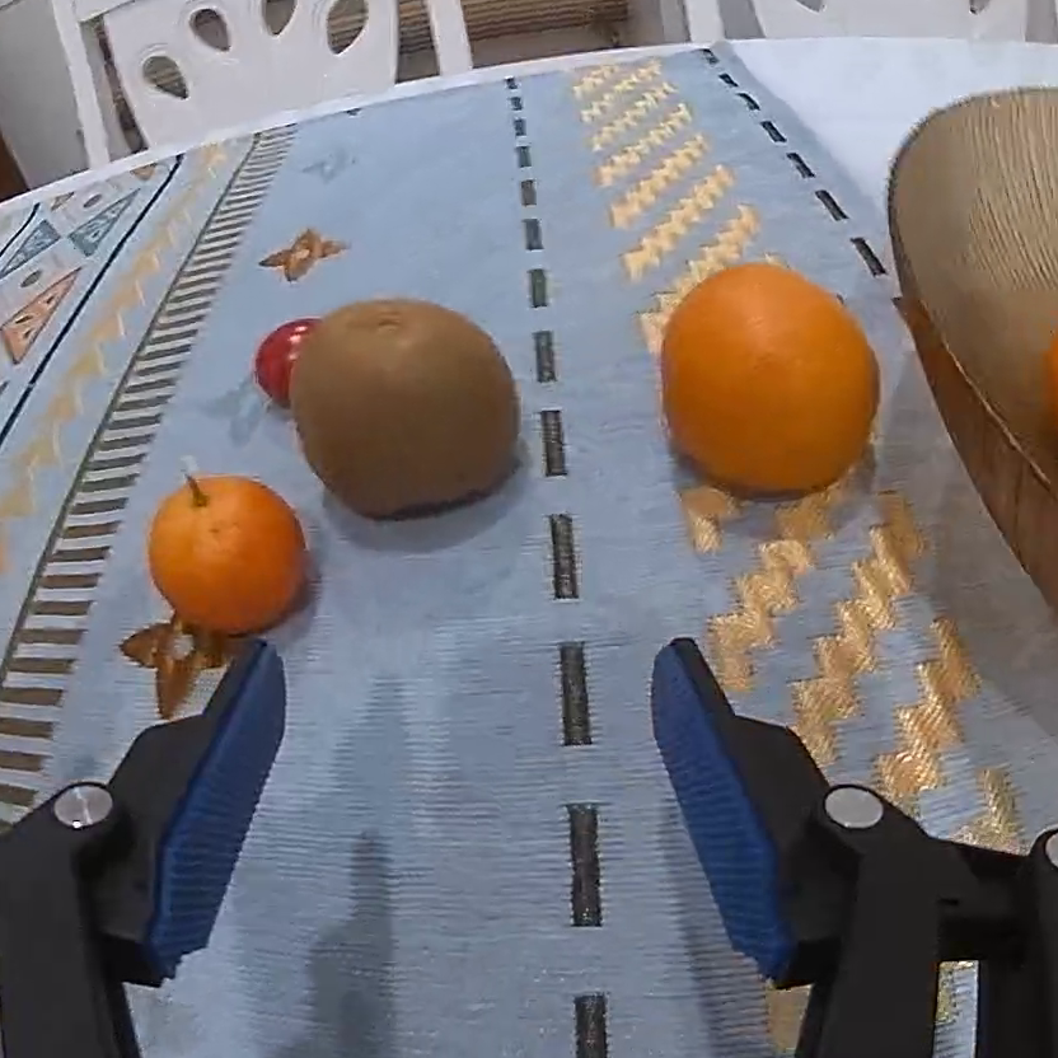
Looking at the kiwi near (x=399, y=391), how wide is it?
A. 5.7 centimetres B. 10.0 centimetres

A.

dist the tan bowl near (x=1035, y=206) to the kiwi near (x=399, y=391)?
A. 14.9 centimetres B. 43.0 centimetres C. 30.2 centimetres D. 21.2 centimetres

D.

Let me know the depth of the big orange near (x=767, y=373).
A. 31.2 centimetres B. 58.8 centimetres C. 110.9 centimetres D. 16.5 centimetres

D.

